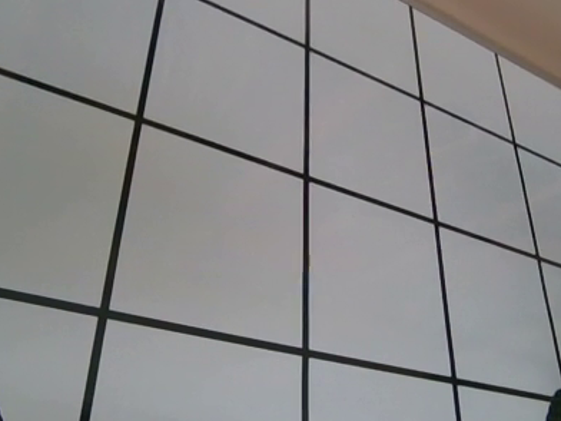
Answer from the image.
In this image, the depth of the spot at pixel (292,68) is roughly 35.6 cm.
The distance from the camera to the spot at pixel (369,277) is 31.9 cm.
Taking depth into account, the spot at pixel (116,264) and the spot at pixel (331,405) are 12.2 cm apart.
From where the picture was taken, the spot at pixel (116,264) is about 24.5 cm away.
